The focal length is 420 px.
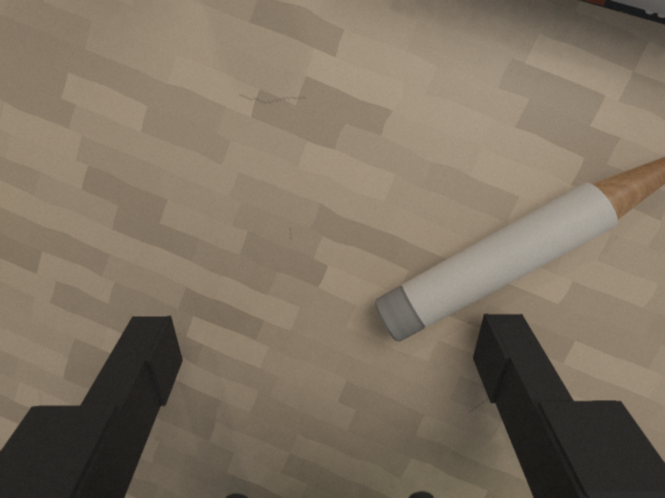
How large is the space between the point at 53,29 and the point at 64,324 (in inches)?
4.30

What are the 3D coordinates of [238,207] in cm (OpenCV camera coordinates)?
(-3.4, -1.5, 15.2)

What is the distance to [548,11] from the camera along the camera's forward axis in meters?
0.132

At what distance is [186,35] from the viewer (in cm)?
14.4

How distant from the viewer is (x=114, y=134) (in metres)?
0.153

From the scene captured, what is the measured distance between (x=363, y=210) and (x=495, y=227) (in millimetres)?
45

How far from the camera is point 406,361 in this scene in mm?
156

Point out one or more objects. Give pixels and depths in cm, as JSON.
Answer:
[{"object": "marker", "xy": [516, 250], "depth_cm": 12.9}]

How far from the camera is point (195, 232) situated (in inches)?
6.13

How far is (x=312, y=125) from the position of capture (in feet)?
0.476

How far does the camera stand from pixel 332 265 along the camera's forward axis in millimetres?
152

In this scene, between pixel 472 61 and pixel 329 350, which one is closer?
pixel 472 61

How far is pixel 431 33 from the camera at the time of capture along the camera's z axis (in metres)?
0.136

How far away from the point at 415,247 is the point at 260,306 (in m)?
0.061

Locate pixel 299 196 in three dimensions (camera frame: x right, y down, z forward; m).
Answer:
(-0.012, -0.018, 0.150)
